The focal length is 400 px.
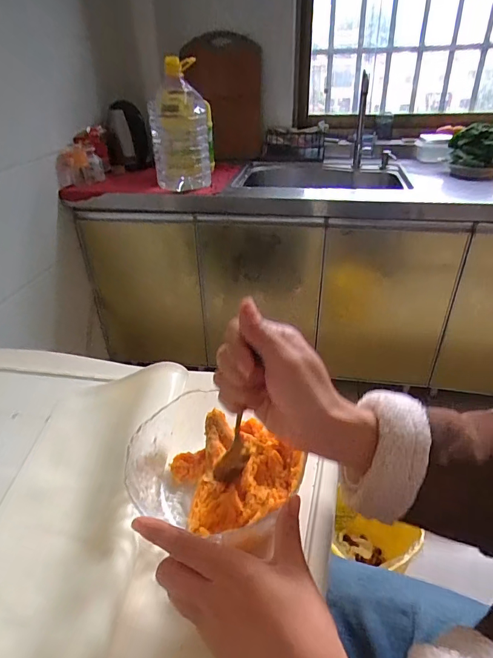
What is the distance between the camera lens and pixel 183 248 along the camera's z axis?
4.453ft

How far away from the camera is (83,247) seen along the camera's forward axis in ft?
4.542

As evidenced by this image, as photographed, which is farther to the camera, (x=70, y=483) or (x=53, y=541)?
(x=70, y=483)

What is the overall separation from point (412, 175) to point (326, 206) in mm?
323

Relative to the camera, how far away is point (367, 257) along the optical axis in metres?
1.666

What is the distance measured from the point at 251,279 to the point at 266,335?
1.193m

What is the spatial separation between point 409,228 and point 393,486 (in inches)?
38.46

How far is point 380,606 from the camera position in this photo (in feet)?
1.548

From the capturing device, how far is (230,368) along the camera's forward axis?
30.8 centimetres

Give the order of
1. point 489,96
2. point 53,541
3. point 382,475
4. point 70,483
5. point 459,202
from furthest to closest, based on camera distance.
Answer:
point 489,96, point 459,202, point 70,483, point 53,541, point 382,475

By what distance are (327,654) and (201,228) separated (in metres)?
1.165

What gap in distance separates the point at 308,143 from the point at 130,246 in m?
0.743

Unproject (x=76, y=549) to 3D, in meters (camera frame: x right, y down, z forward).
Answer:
(-0.145, 0.189, 0.344)

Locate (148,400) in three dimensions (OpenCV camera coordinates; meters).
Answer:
(-0.114, 0.083, 0.468)

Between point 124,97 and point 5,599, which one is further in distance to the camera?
point 124,97

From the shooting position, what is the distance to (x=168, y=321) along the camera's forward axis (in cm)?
164.0

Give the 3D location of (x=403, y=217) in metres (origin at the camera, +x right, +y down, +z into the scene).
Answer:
(0.429, -0.305, 1.103)

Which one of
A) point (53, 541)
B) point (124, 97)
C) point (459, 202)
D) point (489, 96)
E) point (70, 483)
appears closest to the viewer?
point (53, 541)

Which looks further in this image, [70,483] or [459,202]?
[459,202]

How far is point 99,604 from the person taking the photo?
30.2 centimetres

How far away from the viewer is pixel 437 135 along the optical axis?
4.546 ft

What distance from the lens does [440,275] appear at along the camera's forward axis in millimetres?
1792

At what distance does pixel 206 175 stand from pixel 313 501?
1058mm
